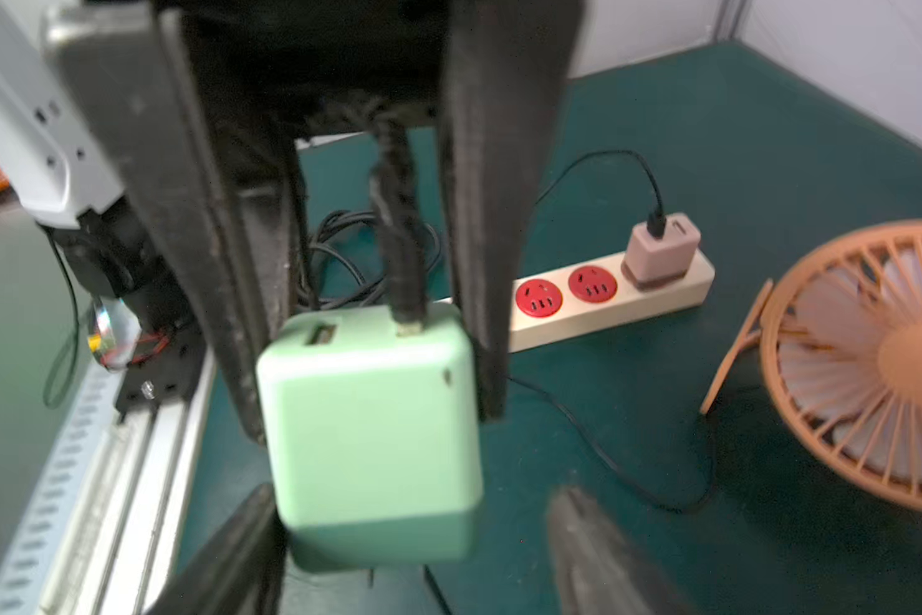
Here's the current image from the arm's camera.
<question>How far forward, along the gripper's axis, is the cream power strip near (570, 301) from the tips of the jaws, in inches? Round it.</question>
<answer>9 inches</answer>
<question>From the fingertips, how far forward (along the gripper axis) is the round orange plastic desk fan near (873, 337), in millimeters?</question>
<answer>127 millimeters</answer>
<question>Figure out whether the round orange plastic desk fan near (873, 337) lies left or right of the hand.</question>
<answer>Right</answer>
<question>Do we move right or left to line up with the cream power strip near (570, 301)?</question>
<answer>Right</answer>
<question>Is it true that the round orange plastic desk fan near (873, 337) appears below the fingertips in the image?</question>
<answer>No</answer>
